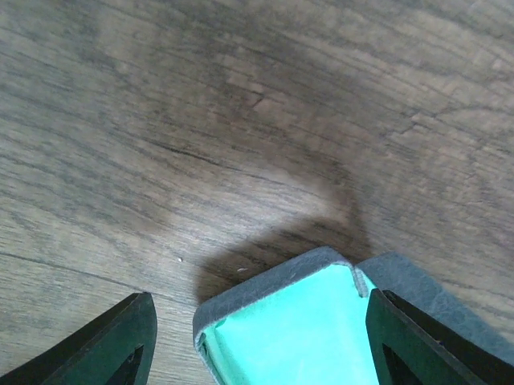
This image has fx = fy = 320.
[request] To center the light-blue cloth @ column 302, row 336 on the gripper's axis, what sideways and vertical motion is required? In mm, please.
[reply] Correction is 18 millimeters right and 46 millimeters down.
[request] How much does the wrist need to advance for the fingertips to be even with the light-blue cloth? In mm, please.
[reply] 30 millimeters ahead.
